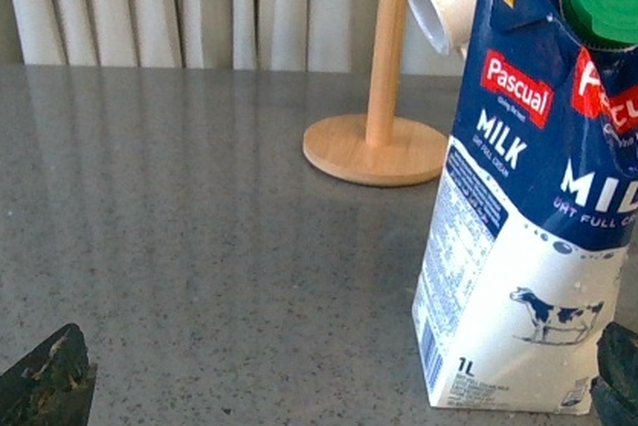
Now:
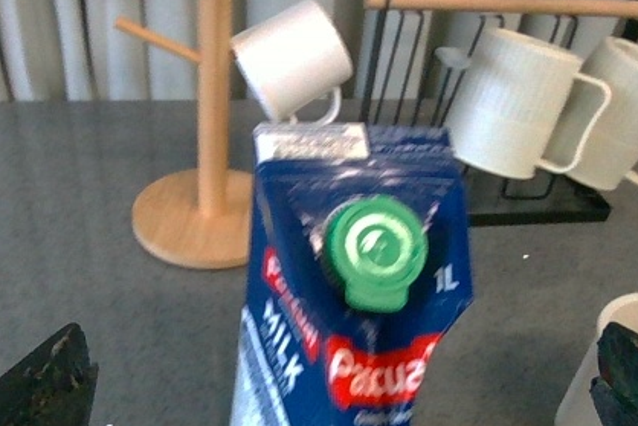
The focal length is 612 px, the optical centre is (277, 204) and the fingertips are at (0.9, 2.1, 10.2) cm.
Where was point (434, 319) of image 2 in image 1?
out of view
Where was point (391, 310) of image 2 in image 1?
[636, 43]
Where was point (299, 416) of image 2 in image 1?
[527, 181]
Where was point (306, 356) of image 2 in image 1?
[533, 127]
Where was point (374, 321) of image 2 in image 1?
[615, 61]
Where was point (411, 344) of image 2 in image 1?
out of view
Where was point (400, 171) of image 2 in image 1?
out of view
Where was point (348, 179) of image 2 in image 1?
out of view
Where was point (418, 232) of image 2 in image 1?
out of view
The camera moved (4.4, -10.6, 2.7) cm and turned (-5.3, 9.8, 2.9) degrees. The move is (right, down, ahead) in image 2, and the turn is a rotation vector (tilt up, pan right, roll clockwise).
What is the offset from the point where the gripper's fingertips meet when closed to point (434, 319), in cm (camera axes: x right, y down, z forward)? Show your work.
Match in image 1: out of view, so can't triangulate
Estimated depth ≈ 17.8 cm
Right of the camera = (x - centre x) · depth / focal length = (434 - 277) · 17.8 / 612 = 4.6 cm
Down from the camera = (y - centre y) · depth / focal length = (319 - 204) · 17.8 / 612 = 3.3 cm
From the fingertips = (right, down, depth) - fingertips = (4.6, 3.3, 17.8) - (0.9, 2.1, 10.2) = (3.7, 1.2, 7.6) cm
Between the fingers? no
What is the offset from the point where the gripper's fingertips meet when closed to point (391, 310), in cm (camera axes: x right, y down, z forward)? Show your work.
Match in image 1: (636, 43)
Lens distortion: small
Without the rotation = (636, 43) rotated by (5.3, -9.8, -2.9) degrees = (506, -19)
Disparity in y = -19 - 310 = -329 px
Pixels from centre = -19 - 204 = -223 px
Depth = (focal length · move down - pixels from centre · move ahead) / disparity = (612 · (-10.6) - (-223) · 2.7) / (-329) = (-6487.2 - (-602.1)) / (-329) = -5885.1 / (-329) = 17.9 cm
Right of the camera = (x - centre x) · depth / focal length = (391 - 277) · 17.9 / 612 = 3.3 cm
Down from the camera = (y - centre y) · depth / focal length = (310 - 204) · 17.9 / 612 = 3.1 cm
From the fingertips = (right, down, depth) - fingertips = (3.3, 3.1, 17.9) - (0.9, 2.1, 10.2) = (2.4, 1.0, 7.7) cm
Between the fingers? no
